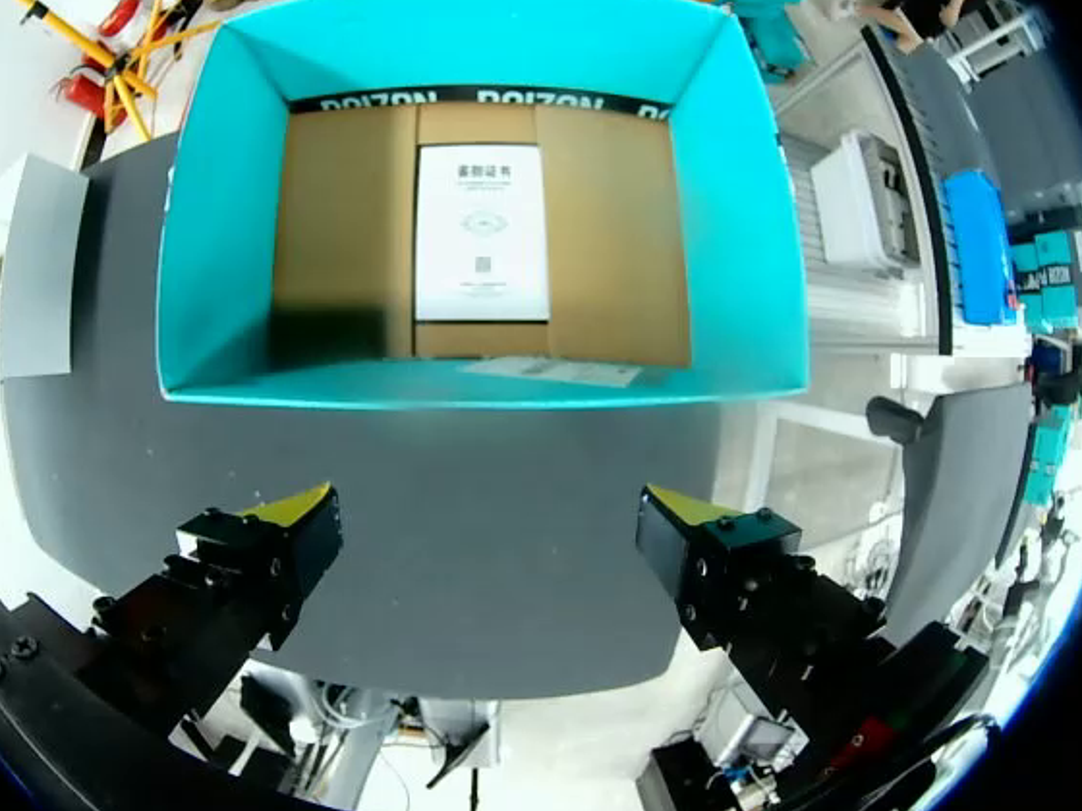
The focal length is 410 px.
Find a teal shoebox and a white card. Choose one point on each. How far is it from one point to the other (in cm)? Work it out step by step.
Teal shoebox: at (203, 223), depth ≈ 22.6 cm
White card: at (482, 232), depth ≈ 34.5 cm
Difference in the image plane ≈ 19.6 cm
Depth difference = 34.5 − 22.6 = 11.9 cm
Total distance = √(difference in the image plane² + depth difference²) = √(19.6² + 11.9²) = 22.9 cm
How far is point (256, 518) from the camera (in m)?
0.08
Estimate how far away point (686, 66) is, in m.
0.26
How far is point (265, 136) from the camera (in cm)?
29.4
